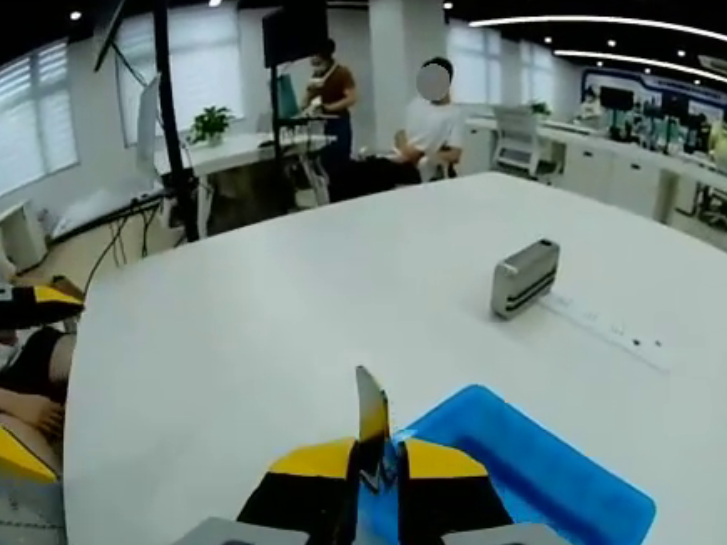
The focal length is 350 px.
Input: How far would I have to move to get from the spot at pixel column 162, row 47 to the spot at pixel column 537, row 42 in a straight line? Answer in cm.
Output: 656.2
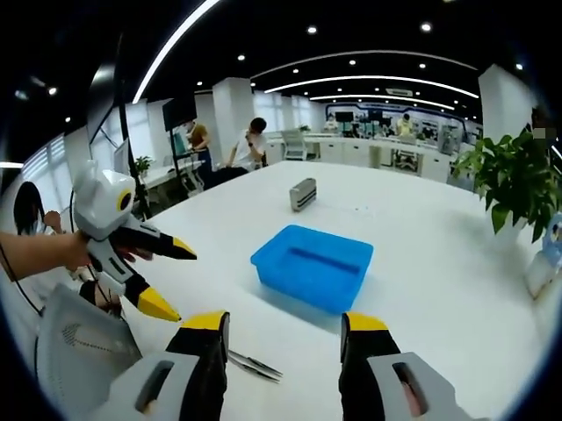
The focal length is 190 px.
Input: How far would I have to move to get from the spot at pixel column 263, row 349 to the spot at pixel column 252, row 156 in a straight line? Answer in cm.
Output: 213.0
